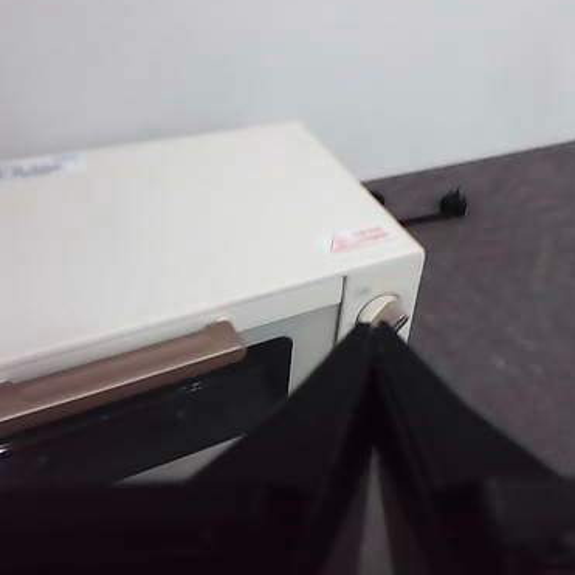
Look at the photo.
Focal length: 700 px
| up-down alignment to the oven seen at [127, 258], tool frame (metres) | down 0.115 |
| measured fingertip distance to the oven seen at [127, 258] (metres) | 0.354 |
